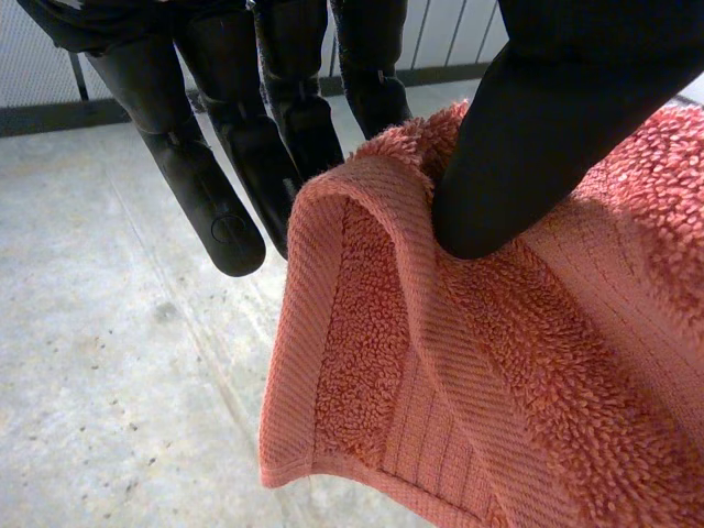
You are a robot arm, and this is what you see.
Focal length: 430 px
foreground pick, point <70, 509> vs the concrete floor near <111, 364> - Point <70, 509>.
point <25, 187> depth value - 38.6 inches.
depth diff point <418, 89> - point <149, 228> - 29.7 inches.
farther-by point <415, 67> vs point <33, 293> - 35.5 inches.
